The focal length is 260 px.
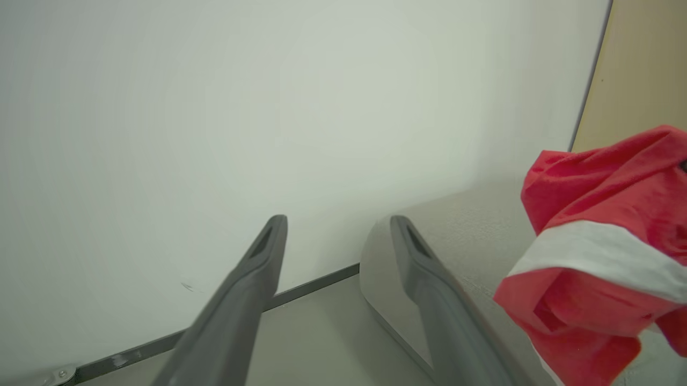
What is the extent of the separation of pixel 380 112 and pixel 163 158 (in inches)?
23.78

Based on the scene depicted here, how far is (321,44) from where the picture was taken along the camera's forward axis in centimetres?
67.6

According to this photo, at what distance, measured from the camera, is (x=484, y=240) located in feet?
1.732

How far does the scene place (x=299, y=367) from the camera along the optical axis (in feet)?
2.171

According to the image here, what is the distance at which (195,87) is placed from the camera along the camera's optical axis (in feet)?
1.880

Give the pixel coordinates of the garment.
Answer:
(595, 214)

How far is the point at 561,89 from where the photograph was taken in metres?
1.380

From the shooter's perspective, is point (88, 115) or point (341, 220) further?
point (341, 220)

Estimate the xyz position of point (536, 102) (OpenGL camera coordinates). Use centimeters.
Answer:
(97.6, 41.8, -129.7)

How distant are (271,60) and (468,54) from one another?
727mm

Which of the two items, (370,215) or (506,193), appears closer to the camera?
(506,193)

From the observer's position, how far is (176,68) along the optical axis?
1.787ft

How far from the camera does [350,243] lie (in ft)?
3.117

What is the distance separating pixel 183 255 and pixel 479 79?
3.830 ft

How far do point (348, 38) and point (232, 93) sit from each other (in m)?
0.338

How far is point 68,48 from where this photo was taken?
1.479ft

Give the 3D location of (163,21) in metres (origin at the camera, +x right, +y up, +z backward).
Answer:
(-0.355, 0.329, -0.510)

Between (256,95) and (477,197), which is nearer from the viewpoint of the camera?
(256,95)
